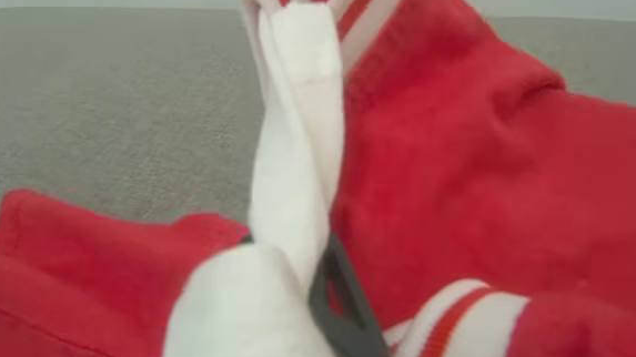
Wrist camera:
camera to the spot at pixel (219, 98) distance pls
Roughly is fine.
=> About 31cm
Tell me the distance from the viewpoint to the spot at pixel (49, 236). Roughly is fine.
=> About 21cm
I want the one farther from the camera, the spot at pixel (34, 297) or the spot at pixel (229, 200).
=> The spot at pixel (229, 200)
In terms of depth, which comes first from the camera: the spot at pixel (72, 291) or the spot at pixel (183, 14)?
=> The spot at pixel (72, 291)
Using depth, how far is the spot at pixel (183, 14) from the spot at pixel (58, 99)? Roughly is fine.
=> About 14cm
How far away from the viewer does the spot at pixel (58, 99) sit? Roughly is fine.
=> About 34cm
